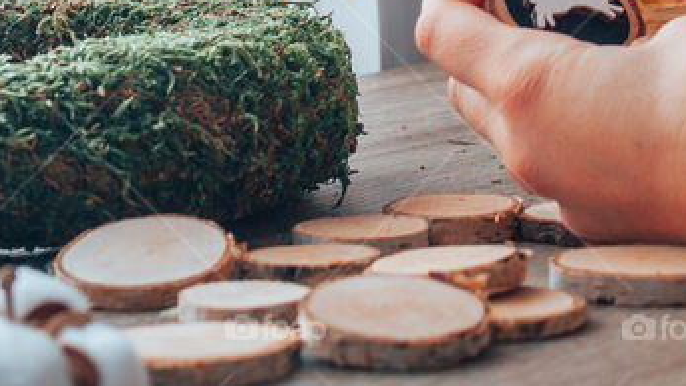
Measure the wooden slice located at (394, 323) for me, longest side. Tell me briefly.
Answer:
That's around 5.1 centimetres.
